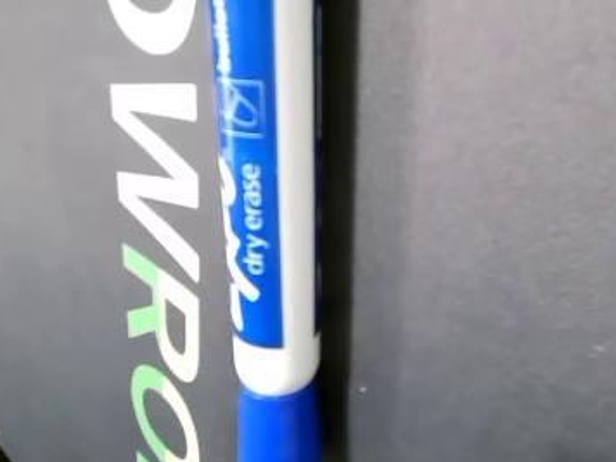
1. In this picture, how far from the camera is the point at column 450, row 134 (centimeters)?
9.0cm
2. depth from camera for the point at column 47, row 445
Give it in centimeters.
30.0cm
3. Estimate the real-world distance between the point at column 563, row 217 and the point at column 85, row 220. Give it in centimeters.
15.8cm
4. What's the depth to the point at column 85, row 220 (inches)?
7.8in
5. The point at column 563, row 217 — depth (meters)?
0.080m
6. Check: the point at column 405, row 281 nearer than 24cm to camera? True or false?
true
